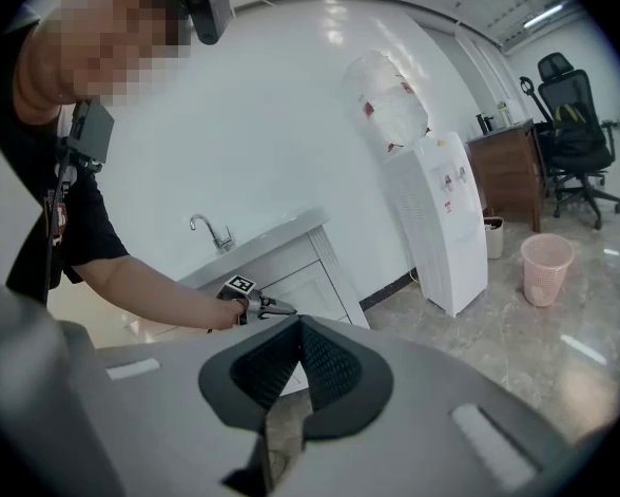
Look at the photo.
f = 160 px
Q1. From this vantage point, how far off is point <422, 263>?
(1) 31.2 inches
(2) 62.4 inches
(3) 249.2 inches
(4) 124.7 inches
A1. (1)

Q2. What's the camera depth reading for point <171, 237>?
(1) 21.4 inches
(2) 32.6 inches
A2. (2)

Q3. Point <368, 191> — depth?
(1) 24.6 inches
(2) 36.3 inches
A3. (2)

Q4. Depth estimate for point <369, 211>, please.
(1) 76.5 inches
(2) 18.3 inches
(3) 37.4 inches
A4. (3)

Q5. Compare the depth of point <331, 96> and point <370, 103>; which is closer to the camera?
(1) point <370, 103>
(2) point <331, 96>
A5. (1)

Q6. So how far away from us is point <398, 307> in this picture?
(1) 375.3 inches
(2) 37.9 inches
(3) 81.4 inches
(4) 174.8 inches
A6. (2)

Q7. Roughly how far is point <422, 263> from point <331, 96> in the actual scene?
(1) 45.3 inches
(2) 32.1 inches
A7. (1)

